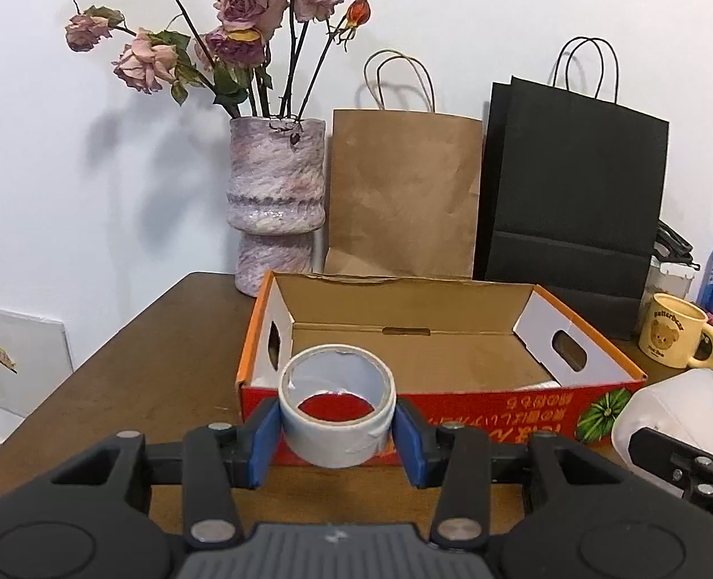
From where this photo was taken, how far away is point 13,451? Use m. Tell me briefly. The range from the camera to point 13,451 is 0.232 meters.
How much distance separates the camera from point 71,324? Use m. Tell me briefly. In camera coordinates, point 71,324 has a depth of 0.740 meters.
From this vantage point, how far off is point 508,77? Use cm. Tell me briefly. Point 508,77 lies at roughly 53.6 centimeters from the camera.
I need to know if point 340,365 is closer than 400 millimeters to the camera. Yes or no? Yes.
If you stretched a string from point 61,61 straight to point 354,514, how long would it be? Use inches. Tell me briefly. Point 61,61 and point 354,514 sit about 33.2 inches from each other.
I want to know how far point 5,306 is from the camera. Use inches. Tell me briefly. In this image, the depth of point 5,306 is roughly 29.2 inches.
